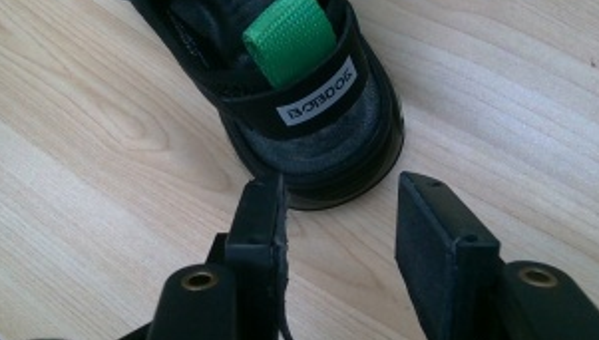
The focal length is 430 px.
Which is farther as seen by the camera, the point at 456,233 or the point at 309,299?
the point at 309,299

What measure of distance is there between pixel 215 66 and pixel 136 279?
10.4 cm

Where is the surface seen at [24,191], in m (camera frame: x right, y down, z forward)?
(-0.134, 0.011, 0.212)

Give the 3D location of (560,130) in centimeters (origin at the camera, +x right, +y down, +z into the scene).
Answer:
(11.2, -1.7, 18.4)

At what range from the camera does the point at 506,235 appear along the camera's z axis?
180 millimetres

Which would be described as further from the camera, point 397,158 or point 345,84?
point 397,158

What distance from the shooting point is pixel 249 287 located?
7.5 cm

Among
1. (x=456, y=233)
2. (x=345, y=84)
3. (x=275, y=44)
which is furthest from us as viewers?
(x=345, y=84)

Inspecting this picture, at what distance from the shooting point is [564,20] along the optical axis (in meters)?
0.191

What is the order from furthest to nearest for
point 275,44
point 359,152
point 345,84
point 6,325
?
point 6,325
point 359,152
point 345,84
point 275,44

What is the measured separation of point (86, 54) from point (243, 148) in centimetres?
11.1

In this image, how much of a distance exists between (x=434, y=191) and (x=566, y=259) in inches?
4.77

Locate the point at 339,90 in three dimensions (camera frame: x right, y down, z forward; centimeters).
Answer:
(1.1, -2.3, 12.3)

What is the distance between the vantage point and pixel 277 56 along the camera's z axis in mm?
105

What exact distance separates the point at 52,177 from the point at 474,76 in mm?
204

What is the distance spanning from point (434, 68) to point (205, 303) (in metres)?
0.165

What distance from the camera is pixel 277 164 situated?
16.6 centimetres

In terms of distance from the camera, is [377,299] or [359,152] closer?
[359,152]

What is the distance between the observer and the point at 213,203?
0.199 metres

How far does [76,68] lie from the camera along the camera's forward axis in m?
0.219

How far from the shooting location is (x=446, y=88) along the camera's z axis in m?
0.193

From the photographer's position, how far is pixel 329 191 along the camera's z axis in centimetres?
16.8

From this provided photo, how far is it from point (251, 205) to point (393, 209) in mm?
112
